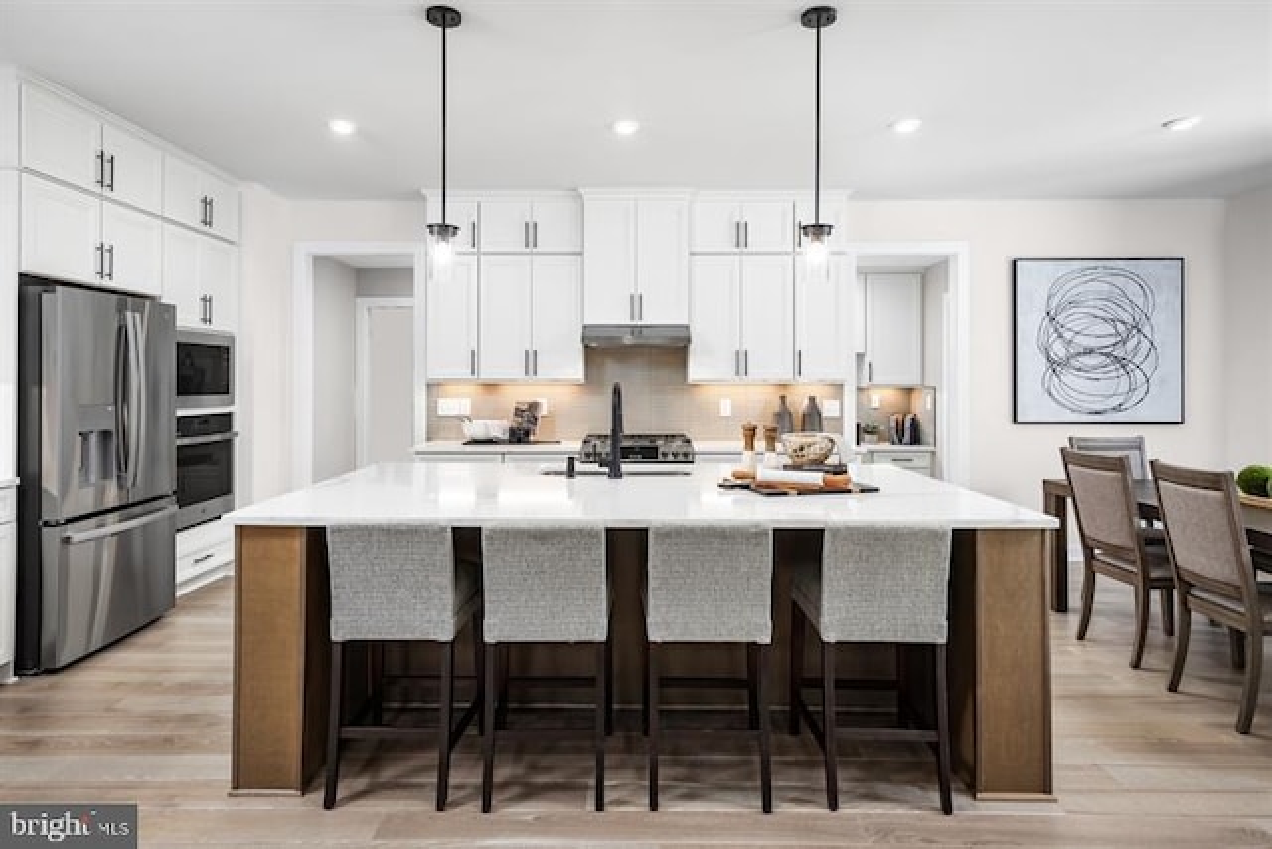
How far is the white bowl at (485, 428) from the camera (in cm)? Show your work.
Endpoints: (461, 429), (509, 428)
Actual size ≈ 32.2 cm
Size in pixels = √((509 − 461)² + (429 − 428)²) = 48 px
Focal length ≈ 790 px
Distance from the camera = focal length × actual size / size in pixels = 790 × 32.2 / 48 = 530.0 cm
